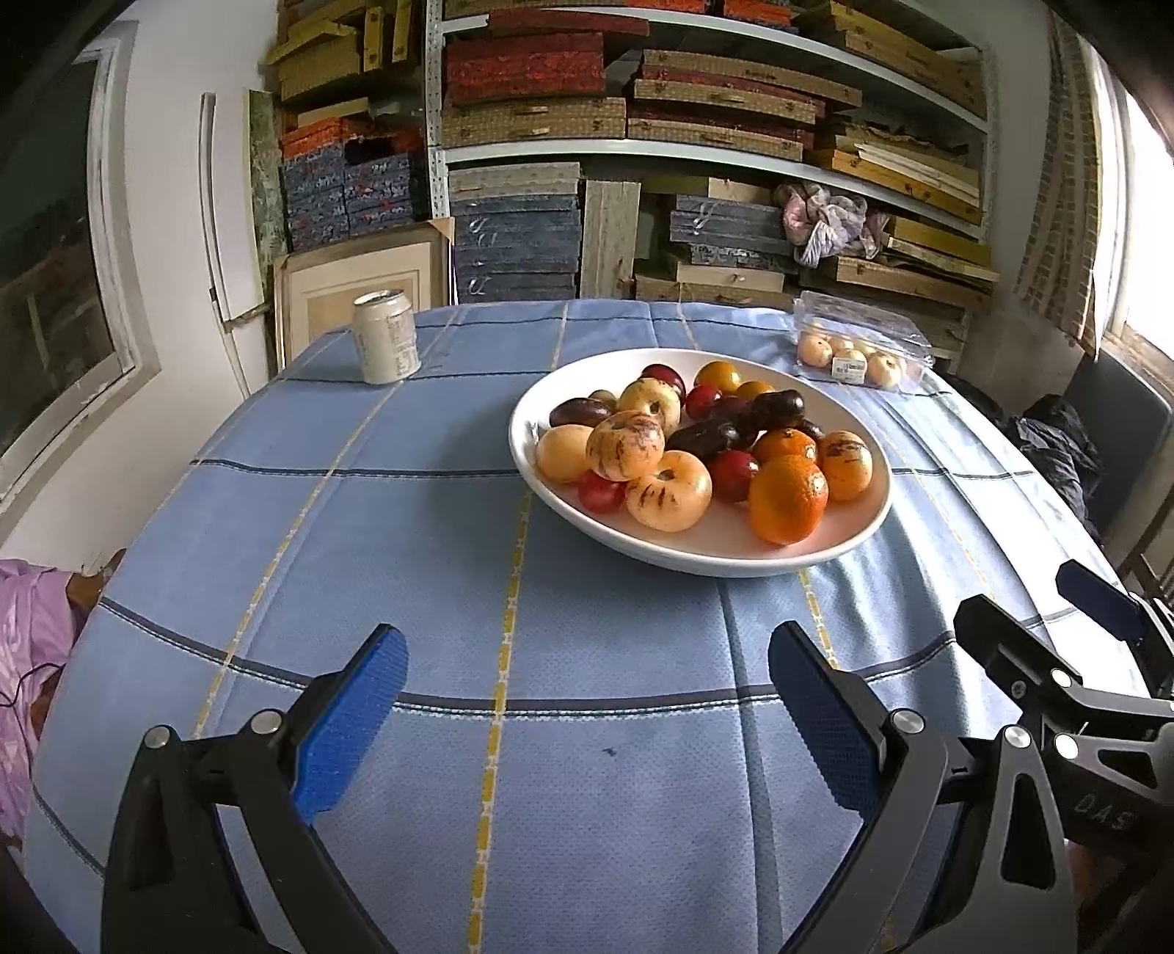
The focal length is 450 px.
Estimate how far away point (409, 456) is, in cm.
31.7
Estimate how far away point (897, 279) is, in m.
1.040
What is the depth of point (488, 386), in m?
0.406
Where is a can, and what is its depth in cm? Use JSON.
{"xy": [381, 323], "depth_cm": 37.3}
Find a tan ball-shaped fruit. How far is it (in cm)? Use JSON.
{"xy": [625, 445], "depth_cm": 21.3}
